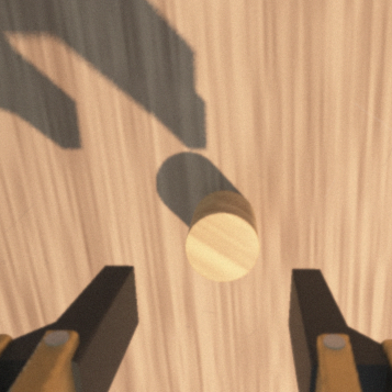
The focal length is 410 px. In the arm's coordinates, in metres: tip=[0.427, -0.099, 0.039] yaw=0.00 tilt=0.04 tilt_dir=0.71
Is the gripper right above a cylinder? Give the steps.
Cylinder: pixel (223, 237)
Where the gripper would land: (219, 242)
Gap right in the image ≈ 0.002 m
Gap up in the image ≈ 0.002 m
Image right, in the arm's axes = (cos(yaw), sin(yaw)) = (cos(0.00), sin(0.00)) = (1.000, 0.000)
Image up, in the arm's axes = (-sin(yaw), cos(yaw)) = (0.000, 1.000)
Move = gap right × image right + gap up × image up = 0.002 × (1.000, 0.000) + 0.002 × (0.000, 1.000) = (0.002, 0.002) m
New position = tip + move = (0.427, -0.099) + (0.002, 0.002) = (0.429, -0.097) m
Length of the move = √(0.002² + 0.002²) = 0.003 m
Lined up (within 0.02 m)? 0.003 < 0.02, so yes
